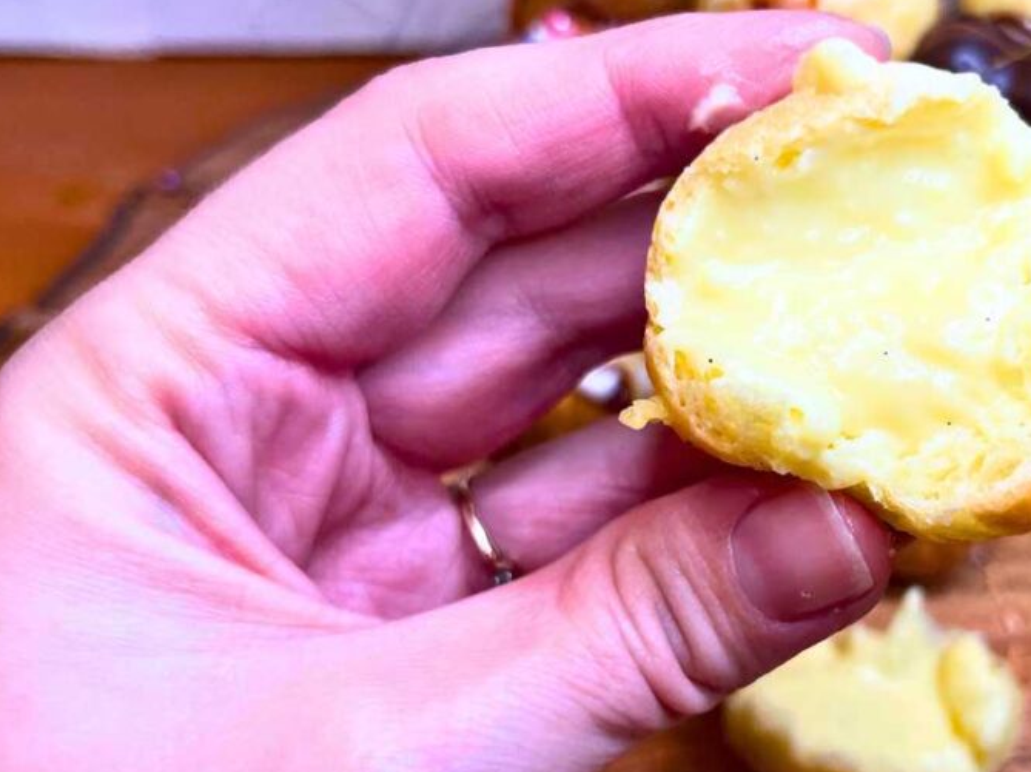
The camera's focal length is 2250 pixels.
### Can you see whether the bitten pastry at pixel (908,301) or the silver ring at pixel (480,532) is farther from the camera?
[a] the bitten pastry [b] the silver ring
b

